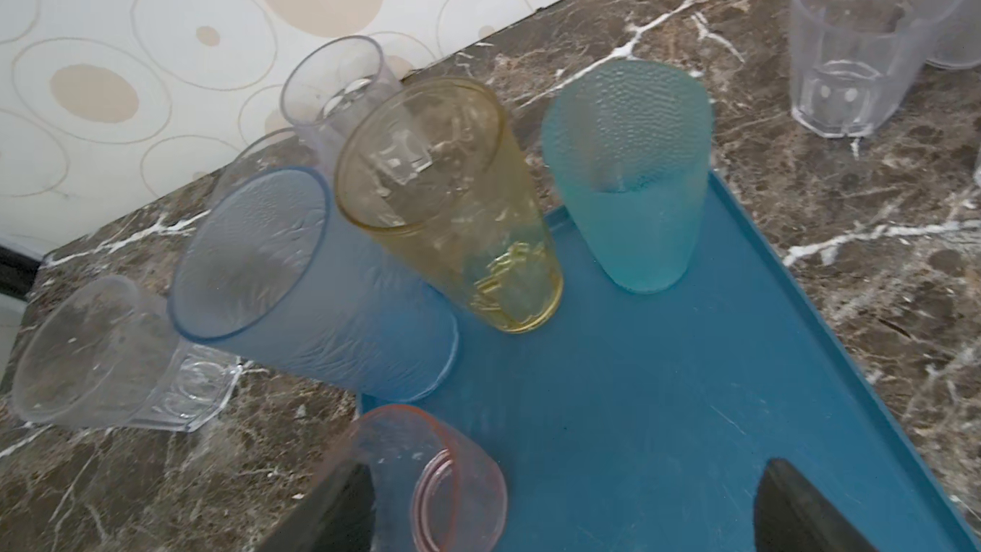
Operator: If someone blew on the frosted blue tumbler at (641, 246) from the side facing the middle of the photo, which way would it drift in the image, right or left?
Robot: right
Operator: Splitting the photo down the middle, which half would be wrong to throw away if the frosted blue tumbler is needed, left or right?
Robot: right
